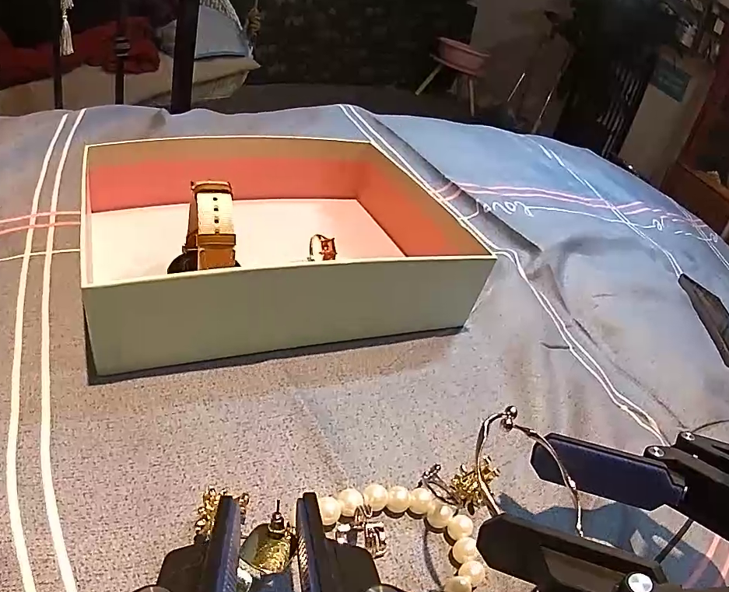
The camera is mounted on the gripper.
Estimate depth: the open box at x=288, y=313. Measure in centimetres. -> 20.4
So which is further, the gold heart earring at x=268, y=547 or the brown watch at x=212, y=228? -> brown watch
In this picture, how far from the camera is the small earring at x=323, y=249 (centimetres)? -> 26.8
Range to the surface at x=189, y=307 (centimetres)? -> 17.8
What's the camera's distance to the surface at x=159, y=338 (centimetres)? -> 18.0
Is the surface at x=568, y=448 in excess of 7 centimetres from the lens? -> Yes.
